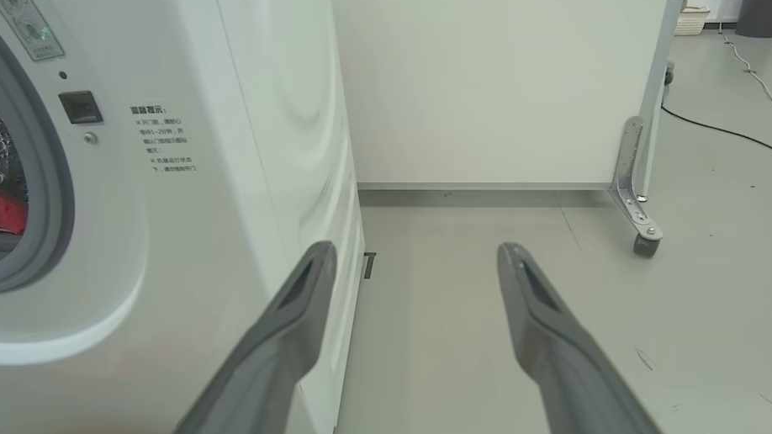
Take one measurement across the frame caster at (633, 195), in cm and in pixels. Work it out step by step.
Actual size ≈ 25.4 cm
Opposite edges: (623, 134), (643, 255)
Size in the image = sqrt((643 - 623)^2 + (255 - 134)^2) = 123 px
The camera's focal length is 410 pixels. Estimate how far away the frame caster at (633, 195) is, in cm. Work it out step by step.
Distance = focal length * actual size / size in the image = 410 * 25.4 / 123 = 84.7 cm
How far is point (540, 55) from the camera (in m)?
0.770
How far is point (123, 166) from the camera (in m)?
0.282
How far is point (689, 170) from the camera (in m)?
1.086
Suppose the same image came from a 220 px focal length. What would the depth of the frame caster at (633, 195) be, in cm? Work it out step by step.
Distance = focal length * actual size / size in the image = 220 * 25.4 / 123 = 45.4 cm
